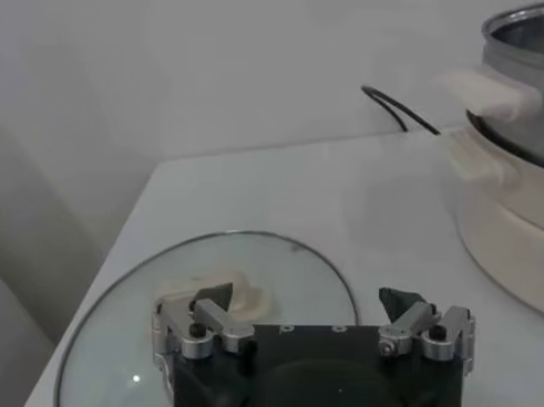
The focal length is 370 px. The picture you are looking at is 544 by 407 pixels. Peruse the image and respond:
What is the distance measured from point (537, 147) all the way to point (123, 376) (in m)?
0.39

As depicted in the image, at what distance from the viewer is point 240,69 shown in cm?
58.5

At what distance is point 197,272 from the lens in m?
0.42

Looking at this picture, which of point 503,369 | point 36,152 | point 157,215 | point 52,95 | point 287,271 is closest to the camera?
point 503,369

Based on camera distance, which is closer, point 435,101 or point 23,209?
point 435,101

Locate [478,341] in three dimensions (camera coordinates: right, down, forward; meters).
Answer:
(0.181, 0.121, 0.310)

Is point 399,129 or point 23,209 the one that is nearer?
point 399,129

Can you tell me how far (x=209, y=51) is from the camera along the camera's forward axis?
1.870ft

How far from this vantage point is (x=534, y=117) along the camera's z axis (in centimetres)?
25.7

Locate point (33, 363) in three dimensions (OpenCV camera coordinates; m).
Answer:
(-0.424, 0.285, 0.661)

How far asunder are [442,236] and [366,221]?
0.09m

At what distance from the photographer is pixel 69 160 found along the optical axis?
0.66 m

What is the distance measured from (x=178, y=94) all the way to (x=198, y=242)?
277 millimetres

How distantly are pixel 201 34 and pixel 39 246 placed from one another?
54.0 cm

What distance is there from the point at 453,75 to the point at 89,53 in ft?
1.72

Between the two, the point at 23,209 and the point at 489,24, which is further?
the point at 23,209

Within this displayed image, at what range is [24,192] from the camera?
690mm

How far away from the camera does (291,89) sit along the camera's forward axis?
604 millimetres

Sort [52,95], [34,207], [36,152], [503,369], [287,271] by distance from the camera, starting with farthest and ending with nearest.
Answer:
[34,207] → [36,152] → [52,95] → [287,271] → [503,369]

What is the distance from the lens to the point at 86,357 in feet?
1.14

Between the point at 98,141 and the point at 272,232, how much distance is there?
0.38m

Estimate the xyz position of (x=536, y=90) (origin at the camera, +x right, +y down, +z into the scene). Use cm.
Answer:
(18.8, -8.1, 24.9)

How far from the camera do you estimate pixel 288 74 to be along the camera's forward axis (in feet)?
1.94
